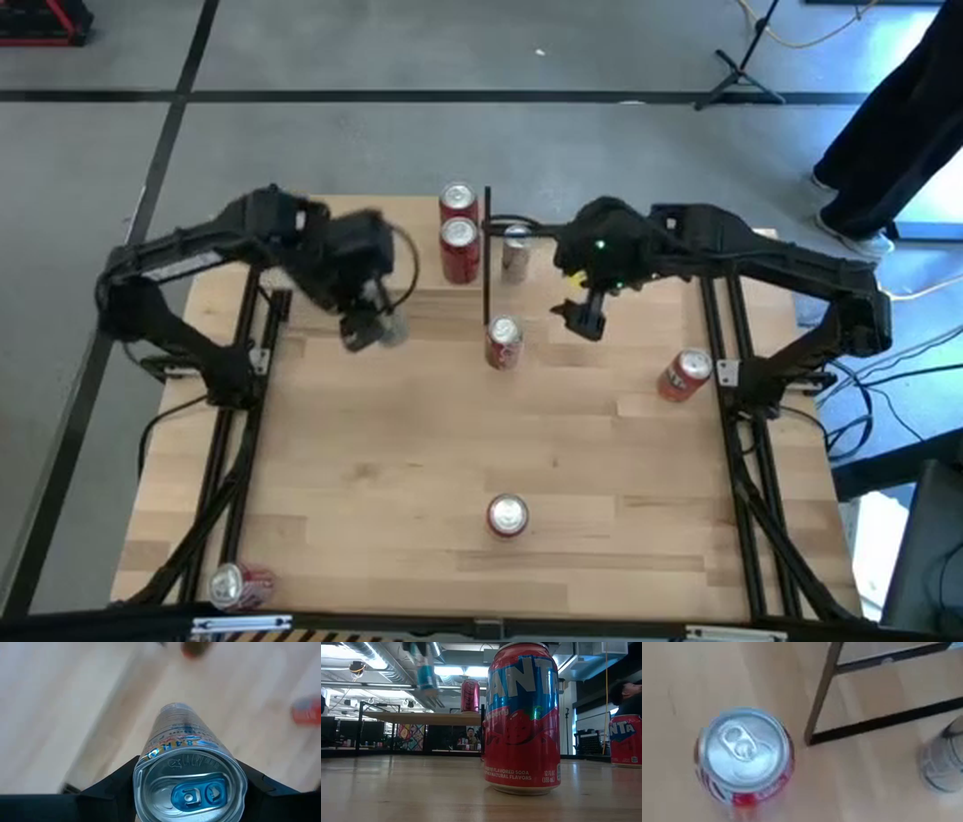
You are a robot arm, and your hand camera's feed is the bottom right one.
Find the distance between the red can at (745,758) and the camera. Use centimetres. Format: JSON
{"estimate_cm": 26.5}

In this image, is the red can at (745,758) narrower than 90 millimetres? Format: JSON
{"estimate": true}

